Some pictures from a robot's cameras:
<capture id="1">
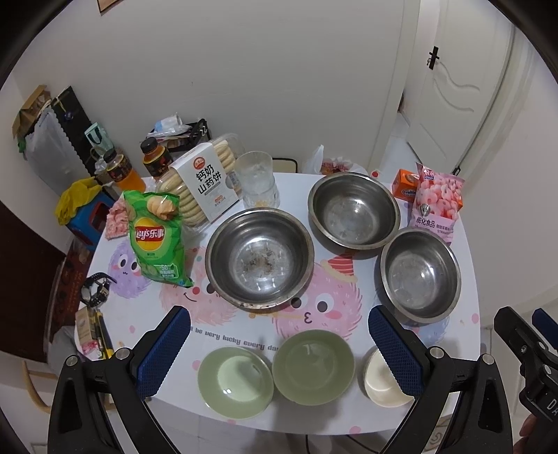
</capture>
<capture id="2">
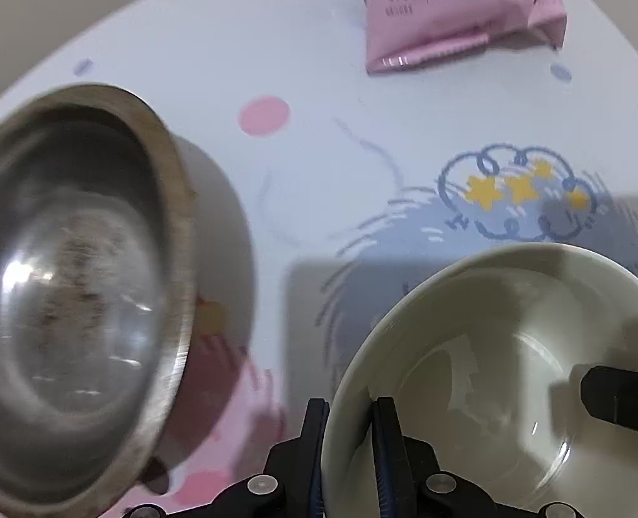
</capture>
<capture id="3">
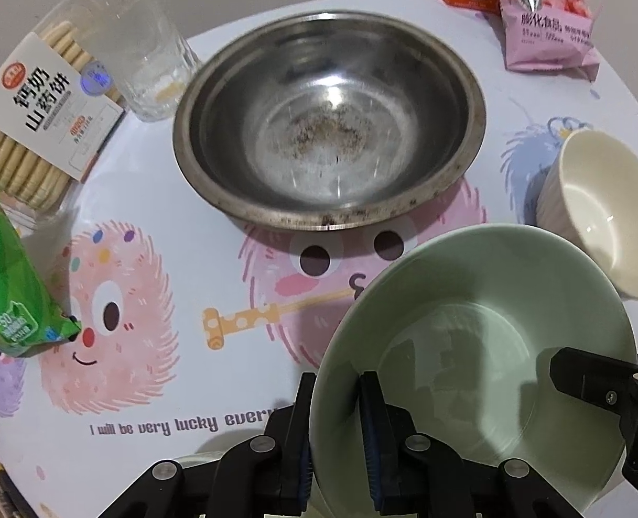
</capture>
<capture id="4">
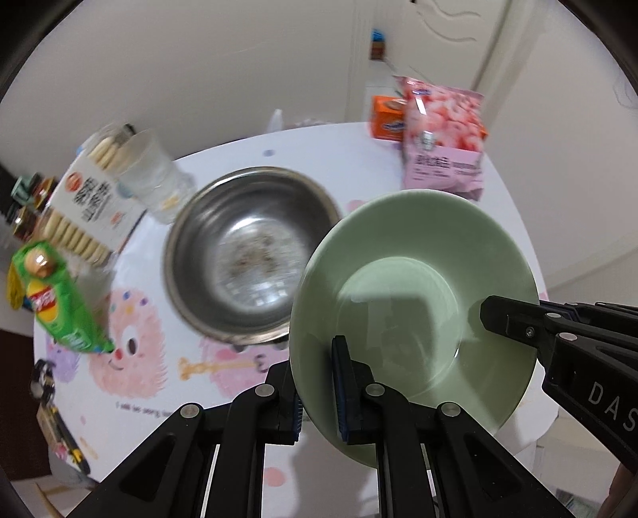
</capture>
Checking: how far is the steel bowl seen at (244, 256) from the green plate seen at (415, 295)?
About 20.0 cm

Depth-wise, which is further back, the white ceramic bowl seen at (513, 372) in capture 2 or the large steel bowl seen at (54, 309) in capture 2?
The large steel bowl

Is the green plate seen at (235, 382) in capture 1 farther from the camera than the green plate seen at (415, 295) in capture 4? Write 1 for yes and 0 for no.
1

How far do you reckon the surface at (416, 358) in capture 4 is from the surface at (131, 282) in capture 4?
About 35.1 cm

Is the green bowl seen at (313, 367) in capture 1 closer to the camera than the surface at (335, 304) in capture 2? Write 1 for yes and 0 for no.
0

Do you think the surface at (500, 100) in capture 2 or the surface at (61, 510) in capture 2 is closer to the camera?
The surface at (61, 510) in capture 2

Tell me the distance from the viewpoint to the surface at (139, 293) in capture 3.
About 20.7 cm

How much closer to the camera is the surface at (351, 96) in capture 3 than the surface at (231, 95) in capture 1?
57.3 cm

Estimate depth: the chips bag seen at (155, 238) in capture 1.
About 33.0 cm

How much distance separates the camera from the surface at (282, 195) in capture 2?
About 17.2 cm

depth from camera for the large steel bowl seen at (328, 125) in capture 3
About 22.0 cm

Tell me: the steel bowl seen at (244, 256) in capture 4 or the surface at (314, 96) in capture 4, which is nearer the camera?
The steel bowl seen at (244, 256) in capture 4

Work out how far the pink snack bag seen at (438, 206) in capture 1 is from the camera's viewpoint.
About 33.9 cm

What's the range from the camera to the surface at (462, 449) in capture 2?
About 12.7 cm

